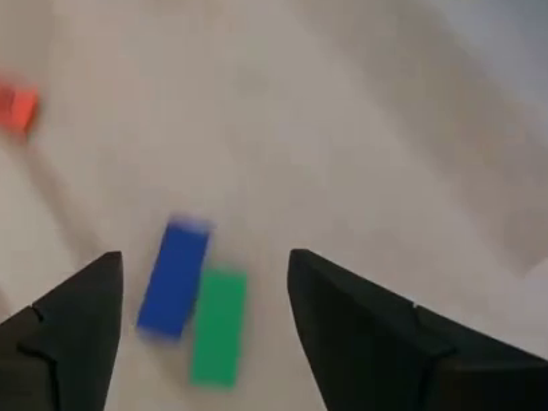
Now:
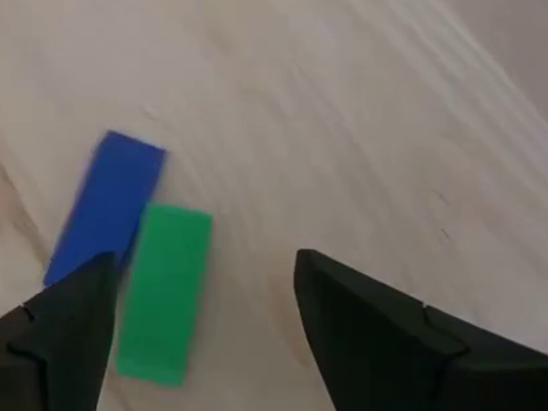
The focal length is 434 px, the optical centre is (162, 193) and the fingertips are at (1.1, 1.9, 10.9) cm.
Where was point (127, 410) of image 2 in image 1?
[192, 409]
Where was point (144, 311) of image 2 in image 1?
[203, 343]
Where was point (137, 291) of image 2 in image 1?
[198, 332]
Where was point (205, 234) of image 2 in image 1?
[243, 291]
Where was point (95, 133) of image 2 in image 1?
[162, 221]
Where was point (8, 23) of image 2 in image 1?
[90, 141]
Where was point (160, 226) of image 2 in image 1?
[210, 285]
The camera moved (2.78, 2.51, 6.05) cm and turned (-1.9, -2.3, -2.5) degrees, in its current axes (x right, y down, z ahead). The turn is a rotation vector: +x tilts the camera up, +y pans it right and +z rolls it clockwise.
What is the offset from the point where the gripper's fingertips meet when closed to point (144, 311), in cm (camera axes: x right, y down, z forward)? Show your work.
In image 1: (203, 343)
Lens distortion: small
Without the rotation = (203, 343) rotated by (1.9, 2.3, 2.5) degrees = (214, 330)
Disparity in x = 214 - 144 = 70 px
Pixels from centre = 214 - 162 = 52 px
Depth = (focal length · move right - pixels from centre · move ahead) / disparity = (434 · 2.78 - 52 · 6.05) / 70 = (1206.52 - 314.6) / 70 = 891.92 / 70 = 12.7 cm
Right of the camera = (x - centre x) · depth / focal length = (144 - 162) · 12.7 / 434 = -0.5 cm
Down from the camera = (y - centre y) · depth / focal length = (311 - 193) · 12.7 / 434 = 3.5 cm
Offset = (right, down, depth) - fingertips = (-0.5, 3.5, 12.7) - (1.1, 1.9, 10.9) = (-1.6, 1.6, 1.8) cm
Between the fingers? no
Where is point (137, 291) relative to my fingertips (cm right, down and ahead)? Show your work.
In image 1: (198, 332)
Lens distortion: small
Without the rotation = (198, 332) rotated by (1.9, 2.3, 2.5) degrees = (209, 319)
Disparity in x = 209 - 137 = 72 px
Pixels from centre = 209 - 162 = 47 px
Depth = (focal length · move right - pixels from centre · move ahead) / disparity = (434 · 2.78 - 47 · 6.05) / 72 = (1206.52 - 284.35) / 72 = 922.17 / 72 = 12.8 cm
Right of the camera = (x - centre x) · depth / focal length = (137 - 162) · 12.8 / 434 = -0.7 cm
Down from the camera = (y - centre y) · depth / focal length = (291 - 193) · 12.8 / 434 = 2.9 cm
Offset = (right, down, depth) - fingertips = (-0.7, 2.9, 12.8) - (1.1, 1.9, 10.9) = (-1.8, 1.0, 1.9) cm
Between the fingers? maybe
